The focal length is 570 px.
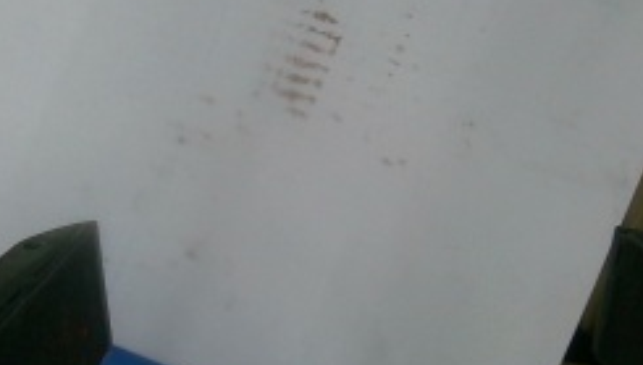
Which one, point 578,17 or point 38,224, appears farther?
point 578,17

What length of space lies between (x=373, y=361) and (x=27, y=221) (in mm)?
251

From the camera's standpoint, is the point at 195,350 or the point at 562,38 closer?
the point at 195,350

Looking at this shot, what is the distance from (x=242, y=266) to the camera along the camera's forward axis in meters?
0.38

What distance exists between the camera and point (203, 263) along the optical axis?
1.234 feet

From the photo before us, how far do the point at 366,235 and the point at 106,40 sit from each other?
217 millimetres

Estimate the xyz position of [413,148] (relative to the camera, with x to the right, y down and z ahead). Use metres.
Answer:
(0.061, -0.022, 0.388)

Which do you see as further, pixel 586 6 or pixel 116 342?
pixel 586 6

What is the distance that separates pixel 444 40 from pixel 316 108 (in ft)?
0.33

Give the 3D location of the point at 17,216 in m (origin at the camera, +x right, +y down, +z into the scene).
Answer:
(-0.205, 0.023, 0.371)

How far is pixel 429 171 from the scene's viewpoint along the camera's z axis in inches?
15.28

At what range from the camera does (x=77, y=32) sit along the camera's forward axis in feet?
1.24

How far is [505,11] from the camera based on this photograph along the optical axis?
15.87 inches

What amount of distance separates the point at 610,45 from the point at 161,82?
309 millimetres

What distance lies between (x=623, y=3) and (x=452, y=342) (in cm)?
26.2

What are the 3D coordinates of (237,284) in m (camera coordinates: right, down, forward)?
(-0.057, 0.069, 0.377)

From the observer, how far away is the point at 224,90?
38.2 cm

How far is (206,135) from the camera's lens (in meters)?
0.38

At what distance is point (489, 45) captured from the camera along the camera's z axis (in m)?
0.40

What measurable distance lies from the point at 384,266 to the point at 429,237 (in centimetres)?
3.6

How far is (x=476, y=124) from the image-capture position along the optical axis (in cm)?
39.2
